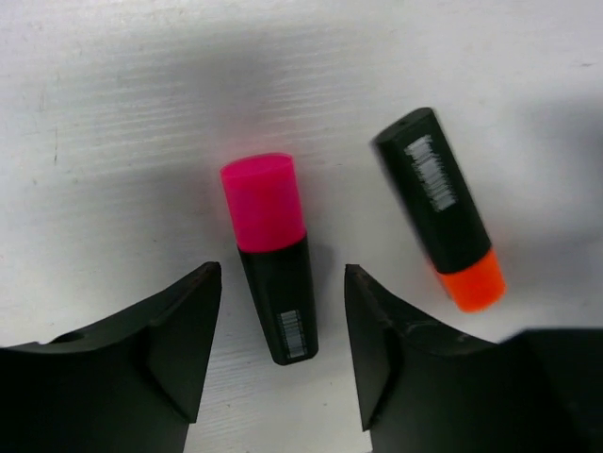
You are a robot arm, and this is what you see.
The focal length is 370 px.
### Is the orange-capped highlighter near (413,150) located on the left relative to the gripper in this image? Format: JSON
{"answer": false}

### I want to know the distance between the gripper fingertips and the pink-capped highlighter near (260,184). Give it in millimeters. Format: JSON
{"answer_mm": 40}

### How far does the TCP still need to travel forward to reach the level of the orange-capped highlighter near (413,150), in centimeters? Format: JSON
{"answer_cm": 3}

